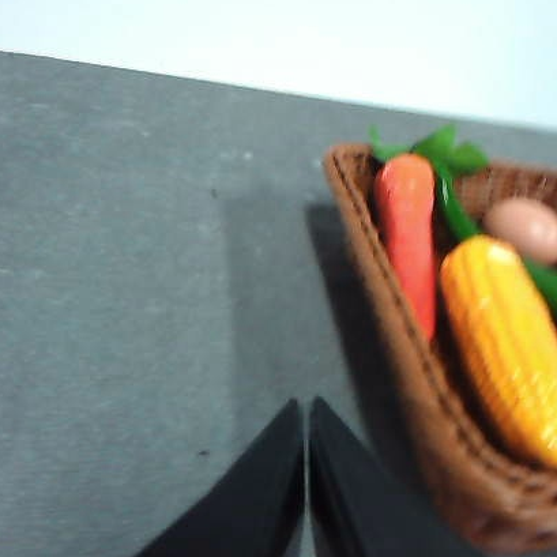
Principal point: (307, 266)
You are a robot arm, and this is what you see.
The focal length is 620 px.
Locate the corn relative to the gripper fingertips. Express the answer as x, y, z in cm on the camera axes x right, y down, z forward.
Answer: (9.3, 1.0, 15.5)
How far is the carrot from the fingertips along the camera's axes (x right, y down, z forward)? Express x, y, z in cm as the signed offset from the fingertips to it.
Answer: (6.0, -8.4, 26.9)
